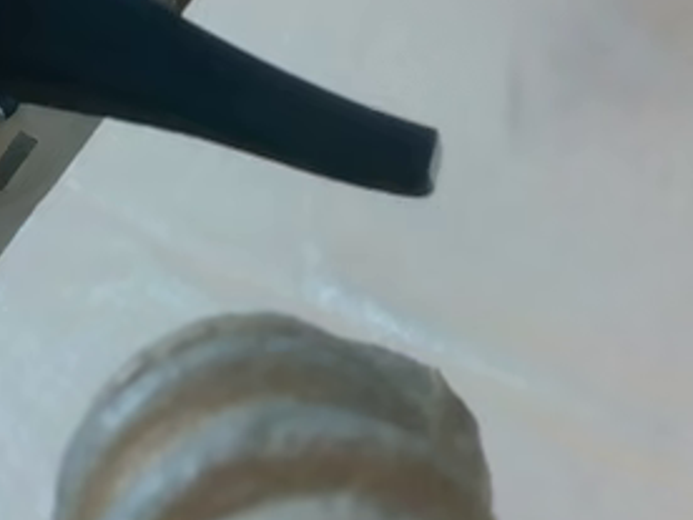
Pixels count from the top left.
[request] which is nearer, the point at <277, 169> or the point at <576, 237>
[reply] point at <576, 237>
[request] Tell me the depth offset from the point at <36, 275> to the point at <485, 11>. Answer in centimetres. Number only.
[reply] -12.5
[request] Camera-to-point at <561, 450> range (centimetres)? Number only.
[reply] 45.5
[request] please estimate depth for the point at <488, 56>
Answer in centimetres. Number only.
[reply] 58.2
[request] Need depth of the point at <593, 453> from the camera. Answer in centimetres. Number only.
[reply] 44.7
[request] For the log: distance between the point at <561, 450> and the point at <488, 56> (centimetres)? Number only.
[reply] 18.4
